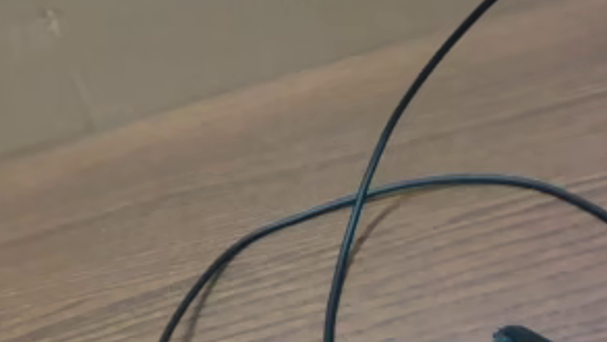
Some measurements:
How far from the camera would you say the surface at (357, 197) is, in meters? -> It's about 0.411 m away.
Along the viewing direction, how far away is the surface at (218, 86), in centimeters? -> The camera is 62.6 cm from the surface at (218, 86).
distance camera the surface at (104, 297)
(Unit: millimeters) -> Maybe 418 mm.
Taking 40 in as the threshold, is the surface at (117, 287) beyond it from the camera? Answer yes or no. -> no
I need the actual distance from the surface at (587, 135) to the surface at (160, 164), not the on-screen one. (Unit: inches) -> It's about 11.8 in.
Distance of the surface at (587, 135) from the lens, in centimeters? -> I'd say 44.3 cm.
